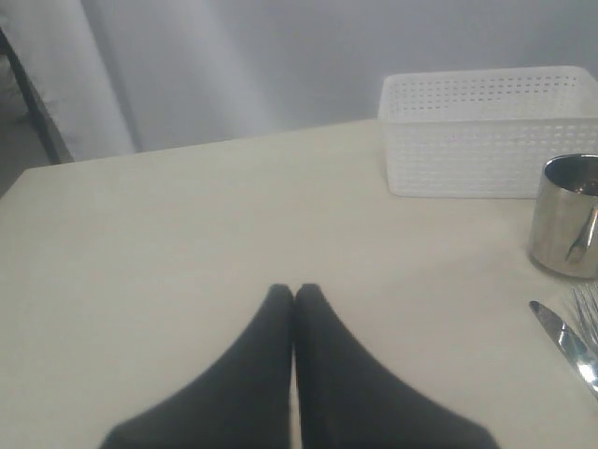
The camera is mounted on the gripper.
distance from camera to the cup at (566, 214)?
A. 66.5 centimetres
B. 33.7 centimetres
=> B
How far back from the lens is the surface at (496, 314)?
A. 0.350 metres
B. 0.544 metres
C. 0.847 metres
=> A
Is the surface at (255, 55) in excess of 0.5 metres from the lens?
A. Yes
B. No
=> A
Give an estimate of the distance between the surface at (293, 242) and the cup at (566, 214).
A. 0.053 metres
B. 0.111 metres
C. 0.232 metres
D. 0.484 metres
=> C
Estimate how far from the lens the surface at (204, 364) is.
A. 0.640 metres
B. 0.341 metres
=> B
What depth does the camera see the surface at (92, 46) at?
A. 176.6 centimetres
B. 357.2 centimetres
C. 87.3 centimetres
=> C
